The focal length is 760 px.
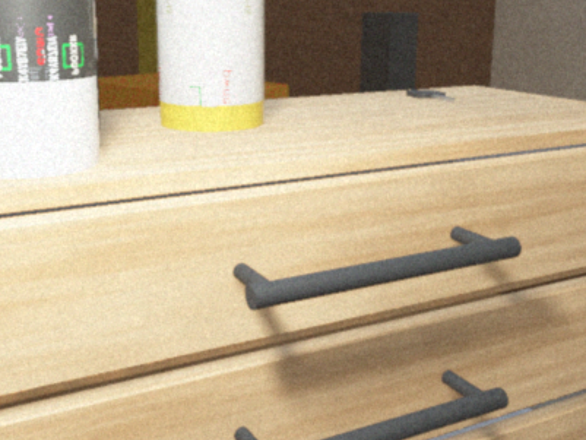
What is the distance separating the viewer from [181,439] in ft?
1.15

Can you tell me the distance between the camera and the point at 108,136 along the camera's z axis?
1.353ft

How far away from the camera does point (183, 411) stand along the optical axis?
0.35 metres

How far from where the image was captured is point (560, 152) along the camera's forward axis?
0.43 meters

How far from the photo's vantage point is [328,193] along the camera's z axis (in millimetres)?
357

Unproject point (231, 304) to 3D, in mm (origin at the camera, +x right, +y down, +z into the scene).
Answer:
(-28, 38, 346)

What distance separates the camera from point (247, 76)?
0.43 m

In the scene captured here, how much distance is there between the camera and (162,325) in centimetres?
33.1

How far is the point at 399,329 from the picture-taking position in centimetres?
40.1

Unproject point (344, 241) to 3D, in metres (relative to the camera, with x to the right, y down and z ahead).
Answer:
(0.024, 0.010, 0.368)

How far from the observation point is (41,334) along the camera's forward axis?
0.30 m
